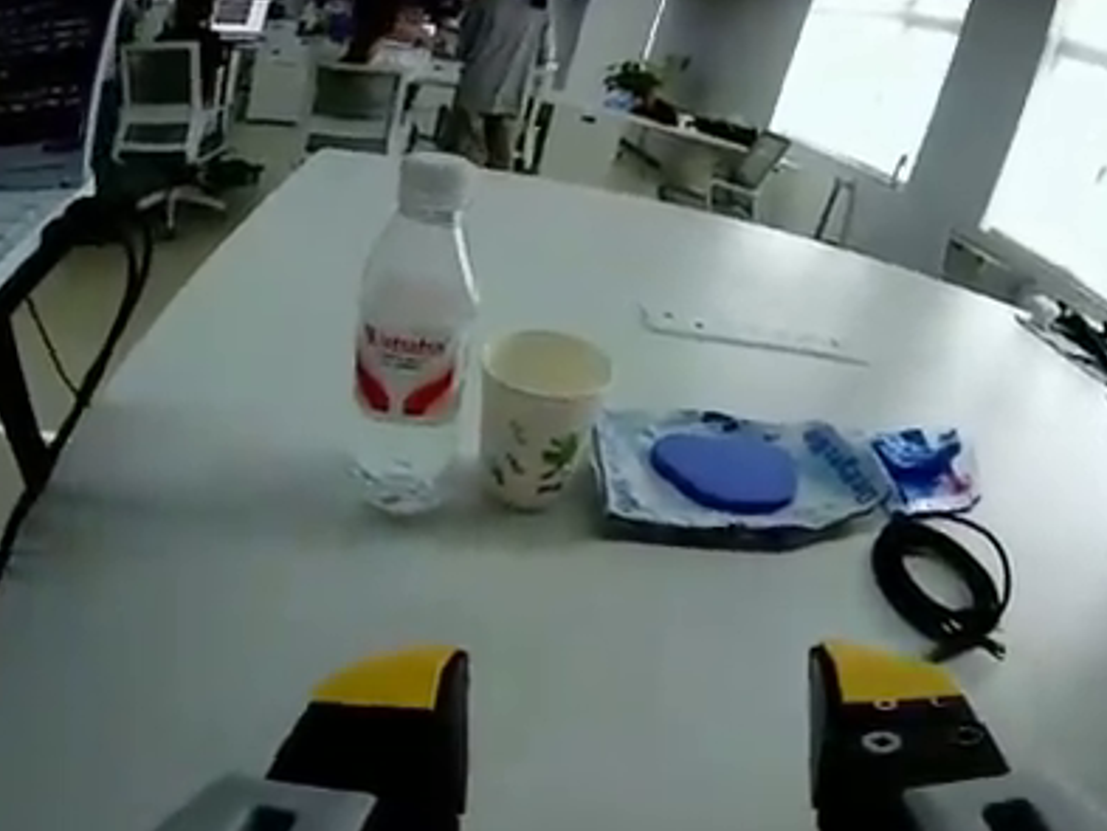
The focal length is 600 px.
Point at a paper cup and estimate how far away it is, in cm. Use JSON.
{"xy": [545, 438], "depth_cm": 28.7}
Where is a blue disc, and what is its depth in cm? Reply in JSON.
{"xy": [739, 474], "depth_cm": 38.5}
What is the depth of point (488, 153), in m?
2.669
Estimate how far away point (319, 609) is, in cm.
22.4
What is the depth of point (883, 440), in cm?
50.3
